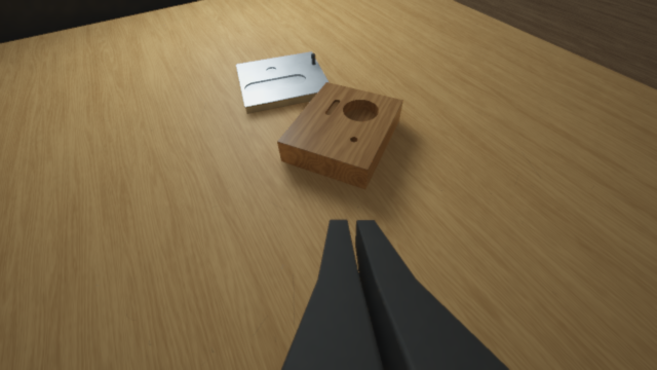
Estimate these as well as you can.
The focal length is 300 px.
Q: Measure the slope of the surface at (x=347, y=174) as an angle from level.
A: 90 deg
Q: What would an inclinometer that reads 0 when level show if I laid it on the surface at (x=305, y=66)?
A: 1 deg
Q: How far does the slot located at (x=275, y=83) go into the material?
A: 0.5 cm
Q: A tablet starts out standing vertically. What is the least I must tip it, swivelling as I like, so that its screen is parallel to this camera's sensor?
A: 51 deg
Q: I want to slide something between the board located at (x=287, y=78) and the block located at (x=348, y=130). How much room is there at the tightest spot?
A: 1.1 cm
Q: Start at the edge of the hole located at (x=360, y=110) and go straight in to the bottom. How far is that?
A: 1.8 cm
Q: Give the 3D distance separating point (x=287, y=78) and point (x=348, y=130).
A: 20.7 cm
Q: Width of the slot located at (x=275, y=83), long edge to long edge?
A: 3.4 cm
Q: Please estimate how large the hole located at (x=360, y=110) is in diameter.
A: 5.2 cm
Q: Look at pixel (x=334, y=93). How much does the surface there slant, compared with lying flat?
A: 0 deg
